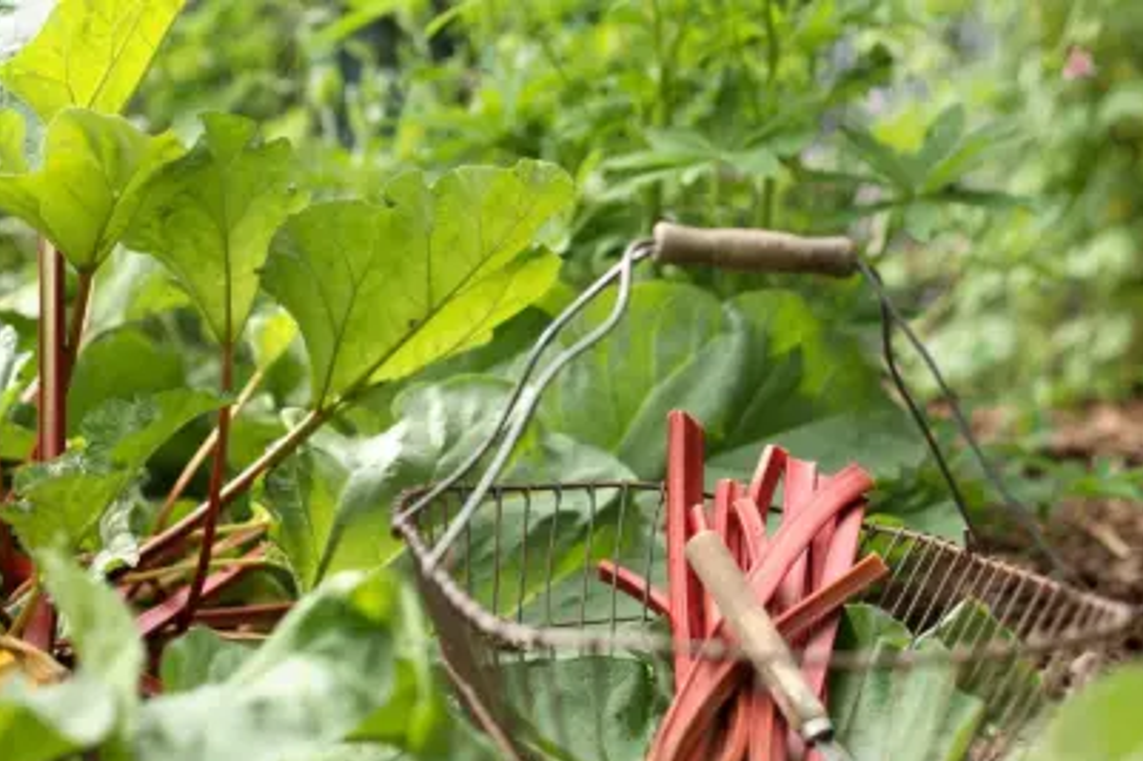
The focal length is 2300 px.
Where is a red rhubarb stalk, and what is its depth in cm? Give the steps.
Position in the image: (676, 537)
Edges: (676, 691), (682, 411)
Size in pixels = √((682 - 676)² + (691 - 411)²) = 280 px
Physical size ≈ 14.6 cm
Depth = focal length · physical size / size in pixels = 2300 · 14.6 / 280 = 119.9 cm
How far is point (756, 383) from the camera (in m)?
1.580
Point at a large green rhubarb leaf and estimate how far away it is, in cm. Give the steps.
Position in the image: (725, 383)
Edges: (568, 366), (904, 417)
Size in pixels = √((904 - 568)² + (417 - 366)²) = 340 px
Physical size ≈ 23.2 cm
Depth = focal length · physical size / size in pixels = 2300 · 23.2 / 340 = 156.9 cm
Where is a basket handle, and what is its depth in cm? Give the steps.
Position in the image: (753, 252)
Edges: (657, 243), (853, 257)
Size in pixels = √((853 - 657)² + (257 - 243)²) = 196 px
Physical size ≈ 10.6 cm
Depth = focal length · physical size / size in pixels = 2300 · 10.6 / 196 = 124.4 cm
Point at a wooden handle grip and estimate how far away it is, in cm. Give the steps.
Position in the image: (759, 637)
Edges: (696, 537), (822, 739)
Size in pixels = √((822 - 696)² + (739 - 537)²) = 238 px
Physical size ≈ 11.4 cm
Depth = focal length · physical size / size in pixels = 2300 · 11.4 / 238 = 110.2 cm
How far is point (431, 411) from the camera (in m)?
1.315
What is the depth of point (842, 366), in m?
1.597
